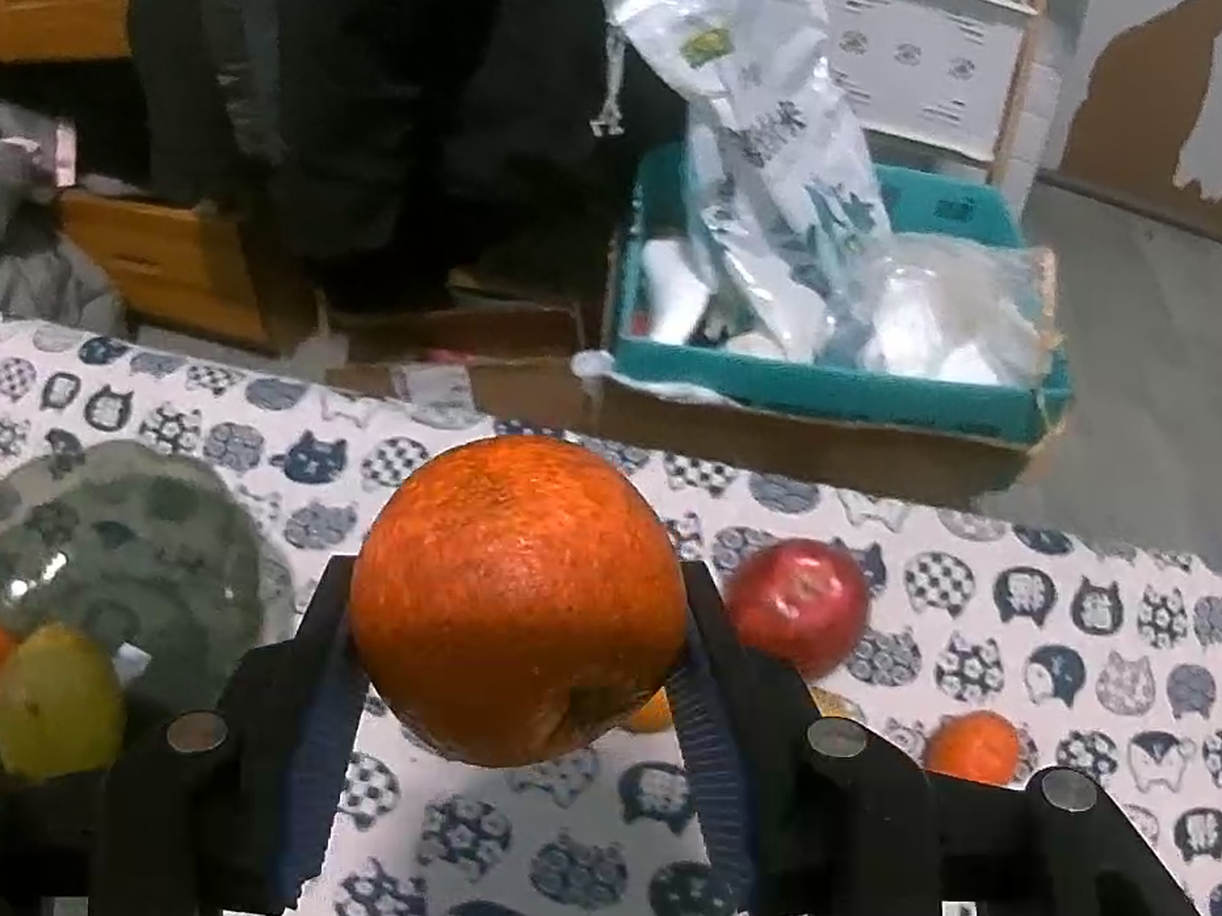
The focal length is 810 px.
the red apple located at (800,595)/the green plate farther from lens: green plate
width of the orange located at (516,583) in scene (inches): 1.6
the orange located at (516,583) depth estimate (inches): 3.6
